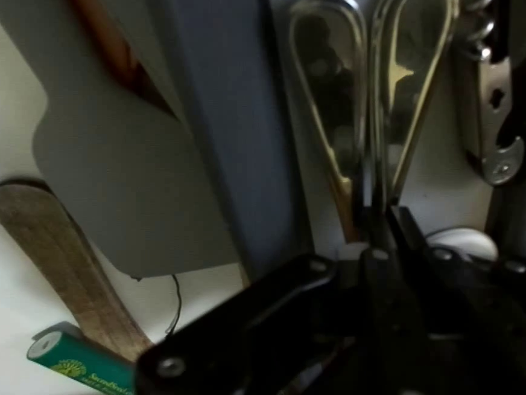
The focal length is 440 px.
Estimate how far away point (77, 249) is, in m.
0.19
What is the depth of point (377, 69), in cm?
13.4
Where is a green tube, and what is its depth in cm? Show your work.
Position in the image: (60, 352)
Endpoints: (76, 380), (91, 345)
Span in the image = √((91 - 76)² + (380 - 345)²) = 38 px
Real span ≈ 2.1 cm
Distance from the camera = focal length × real span / span in the image = 440 × 2.1 / 38 = 24.3 cm
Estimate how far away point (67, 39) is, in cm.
12.2
